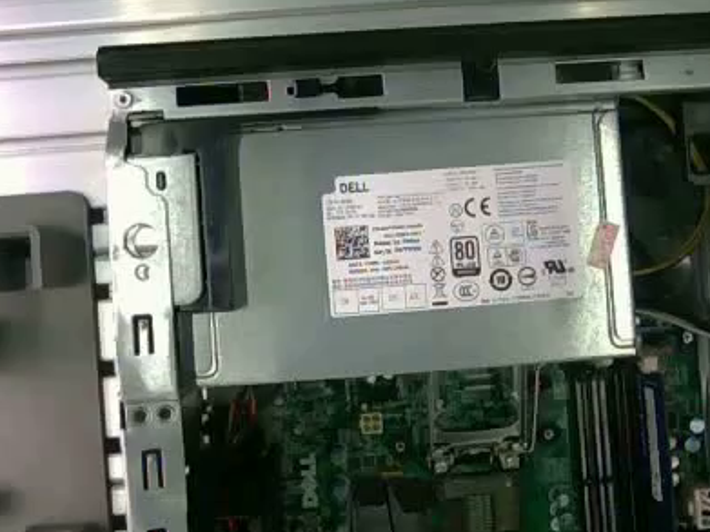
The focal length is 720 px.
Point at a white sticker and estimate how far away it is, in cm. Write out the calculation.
Location: (443, 238)
Opposite edges: (325, 248), (577, 228)
Apparent span = √((577 − 325)² + (248 − 228)²) = 253 px
Physical span ≈ 7.8 cm
Depth = focal length × physical span ÷ apparent span = 720 × 7.8 ÷ 253 = 22.2 cm
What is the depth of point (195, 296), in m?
0.207
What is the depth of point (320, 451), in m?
0.355
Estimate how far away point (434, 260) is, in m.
0.220
